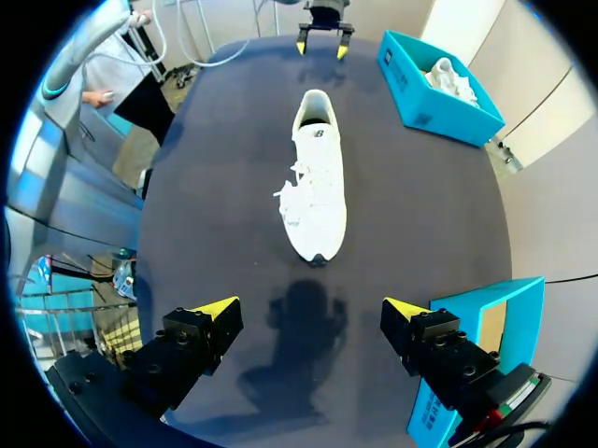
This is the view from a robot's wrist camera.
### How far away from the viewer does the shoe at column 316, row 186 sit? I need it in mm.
277

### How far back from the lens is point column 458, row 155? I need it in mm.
394

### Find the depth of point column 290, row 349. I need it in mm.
300

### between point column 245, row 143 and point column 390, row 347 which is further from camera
point column 245, row 143

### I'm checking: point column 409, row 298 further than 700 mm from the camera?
no

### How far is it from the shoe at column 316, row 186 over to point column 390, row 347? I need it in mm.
318

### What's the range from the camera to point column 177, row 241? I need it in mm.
337

